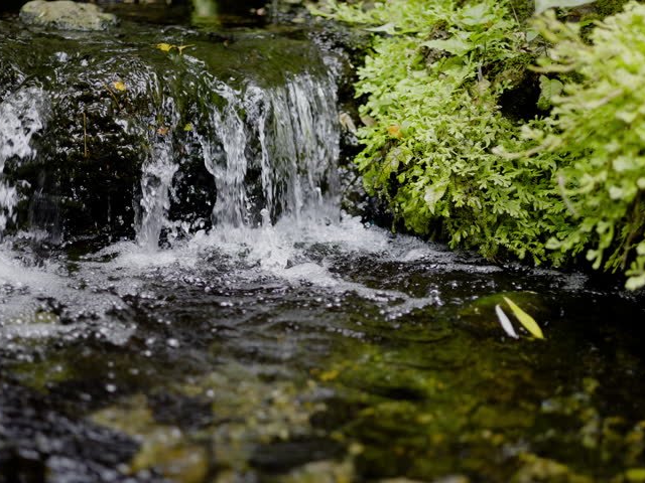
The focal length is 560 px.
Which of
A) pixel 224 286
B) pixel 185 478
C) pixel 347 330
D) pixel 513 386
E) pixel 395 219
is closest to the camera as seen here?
pixel 185 478

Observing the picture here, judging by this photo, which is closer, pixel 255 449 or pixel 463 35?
pixel 255 449

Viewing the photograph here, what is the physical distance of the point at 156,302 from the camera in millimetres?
3467

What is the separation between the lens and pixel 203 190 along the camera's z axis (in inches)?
188

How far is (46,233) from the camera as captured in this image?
4.43 m

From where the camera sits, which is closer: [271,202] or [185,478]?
[185,478]

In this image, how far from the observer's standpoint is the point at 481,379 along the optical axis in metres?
2.69

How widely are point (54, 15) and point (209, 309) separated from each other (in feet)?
15.4

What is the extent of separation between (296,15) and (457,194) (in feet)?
16.4

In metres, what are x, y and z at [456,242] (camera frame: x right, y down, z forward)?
(1.04, 0.00, 4.29)

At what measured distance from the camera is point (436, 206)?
420cm

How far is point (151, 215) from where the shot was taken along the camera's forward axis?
4.60m

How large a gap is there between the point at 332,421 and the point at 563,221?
7.88ft

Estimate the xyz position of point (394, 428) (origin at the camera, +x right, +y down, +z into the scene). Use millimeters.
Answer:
(299, 775, 2294)

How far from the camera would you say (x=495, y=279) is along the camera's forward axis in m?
3.91

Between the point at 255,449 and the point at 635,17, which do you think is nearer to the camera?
the point at 255,449

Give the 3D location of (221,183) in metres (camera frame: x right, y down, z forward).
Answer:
(-0.87, -0.50, 4.78)

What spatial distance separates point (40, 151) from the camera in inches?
171

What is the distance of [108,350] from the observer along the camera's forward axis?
113 inches

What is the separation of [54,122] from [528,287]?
3.75 m

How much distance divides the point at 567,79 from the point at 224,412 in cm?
309

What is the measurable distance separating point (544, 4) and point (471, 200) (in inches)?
53.4

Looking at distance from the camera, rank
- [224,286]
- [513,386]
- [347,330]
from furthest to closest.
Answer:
1. [224,286]
2. [347,330]
3. [513,386]
